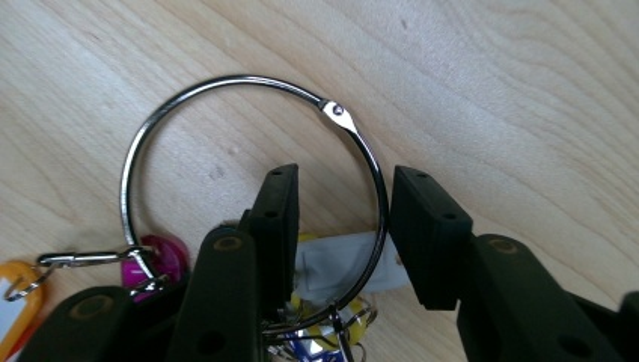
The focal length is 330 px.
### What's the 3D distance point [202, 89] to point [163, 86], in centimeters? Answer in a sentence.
The estimated distance from point [163, 86] to point [202, 89] is 1.3 cm.

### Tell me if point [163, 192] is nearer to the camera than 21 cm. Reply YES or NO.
YES

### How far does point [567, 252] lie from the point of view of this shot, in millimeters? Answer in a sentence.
Point [567, 252] lies at roughly 127 mm from the camera.

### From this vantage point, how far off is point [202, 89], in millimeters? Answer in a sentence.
The depth of point [202, 89] is 106 mm.

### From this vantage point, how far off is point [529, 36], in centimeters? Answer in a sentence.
In this image, the depth of point [529, 36] is roughly 10.7 cm.

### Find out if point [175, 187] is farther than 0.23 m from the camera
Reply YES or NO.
NO

